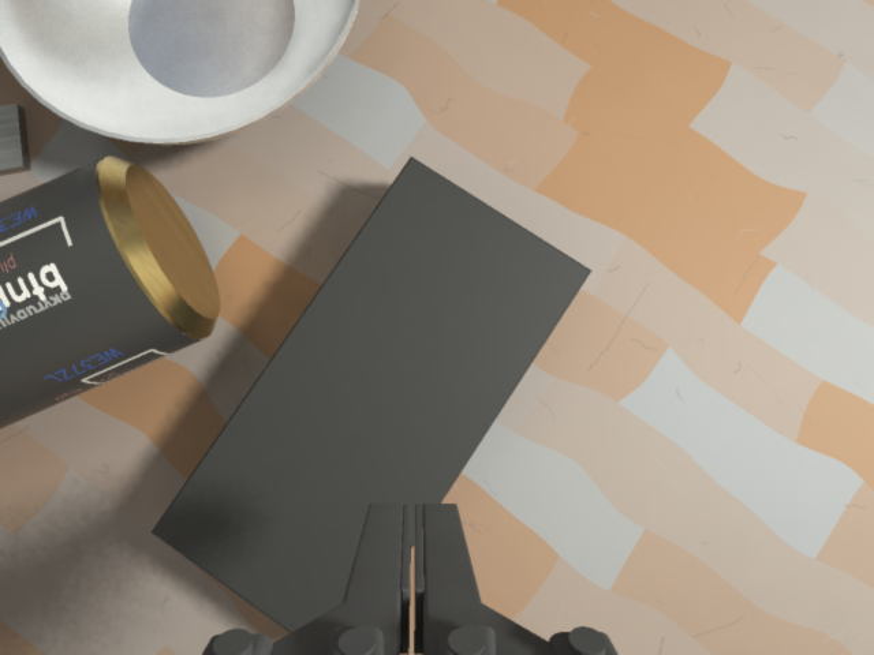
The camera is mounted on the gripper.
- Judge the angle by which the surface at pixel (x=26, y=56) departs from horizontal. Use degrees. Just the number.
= 59
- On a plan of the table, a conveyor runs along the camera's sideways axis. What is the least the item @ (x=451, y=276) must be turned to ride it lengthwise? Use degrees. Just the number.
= 56
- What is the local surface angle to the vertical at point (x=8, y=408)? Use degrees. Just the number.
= 15
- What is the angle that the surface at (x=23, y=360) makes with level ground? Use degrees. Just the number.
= 47
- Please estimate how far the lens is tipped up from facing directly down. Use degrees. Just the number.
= 7
